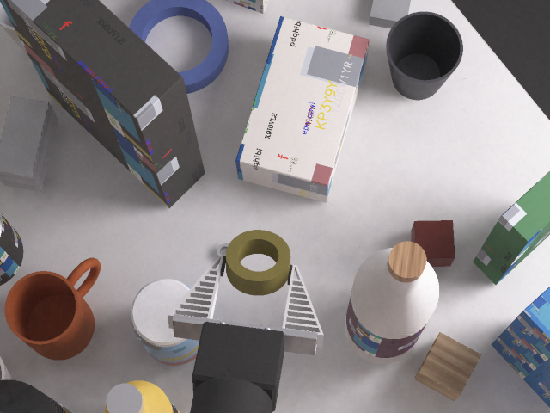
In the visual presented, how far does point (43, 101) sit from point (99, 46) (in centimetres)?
24.5

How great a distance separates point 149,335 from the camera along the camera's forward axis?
1.160 m

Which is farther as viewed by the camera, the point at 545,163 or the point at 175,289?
the point at 545,163

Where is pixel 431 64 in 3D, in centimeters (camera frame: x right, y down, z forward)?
(17.0, -15.3, 135.1)

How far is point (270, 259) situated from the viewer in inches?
51.15

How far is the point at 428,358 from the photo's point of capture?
1.223m

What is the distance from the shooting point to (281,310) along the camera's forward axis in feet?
4.215

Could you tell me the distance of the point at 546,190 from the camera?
1.125m

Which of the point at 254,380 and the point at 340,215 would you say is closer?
the point at 254,380

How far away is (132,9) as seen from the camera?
1.378 metres

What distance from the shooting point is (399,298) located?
105.0 cm

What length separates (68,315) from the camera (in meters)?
1.282

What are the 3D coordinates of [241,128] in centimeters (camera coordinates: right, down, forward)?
(-3.5, -8.3, 133.8)

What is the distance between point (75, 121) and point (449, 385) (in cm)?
48.4

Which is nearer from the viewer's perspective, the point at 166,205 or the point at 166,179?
the point at 166,179

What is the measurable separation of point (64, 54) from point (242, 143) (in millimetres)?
250

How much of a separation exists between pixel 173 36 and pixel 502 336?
1.581 ft

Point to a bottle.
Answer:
(391, 303)
